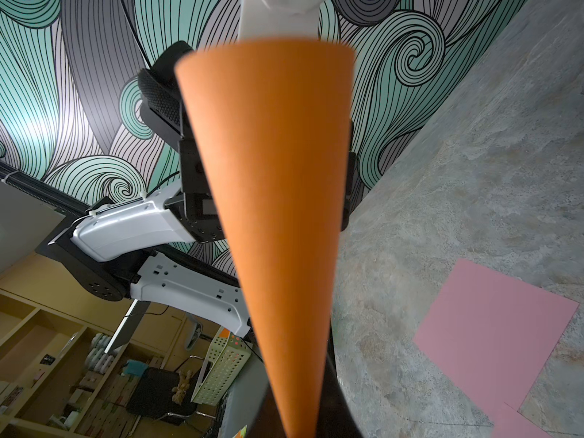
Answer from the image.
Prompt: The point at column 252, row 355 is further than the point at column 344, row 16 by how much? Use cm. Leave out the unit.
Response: 25.8

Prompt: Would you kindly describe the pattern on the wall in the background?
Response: Swirls and wavy black lines

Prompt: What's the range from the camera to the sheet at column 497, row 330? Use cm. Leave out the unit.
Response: 23.9

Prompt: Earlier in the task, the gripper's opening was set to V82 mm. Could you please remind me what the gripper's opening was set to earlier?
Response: V82 mm

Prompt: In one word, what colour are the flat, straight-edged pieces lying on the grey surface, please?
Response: Pink

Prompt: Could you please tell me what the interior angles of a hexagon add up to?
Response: The interior angles of a hexagon add up to 720 degrees.

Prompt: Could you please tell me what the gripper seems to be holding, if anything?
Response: It seems to be holding a smooth orange cone-shaped object.

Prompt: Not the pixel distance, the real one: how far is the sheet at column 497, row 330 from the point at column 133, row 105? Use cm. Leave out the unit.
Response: 75.9

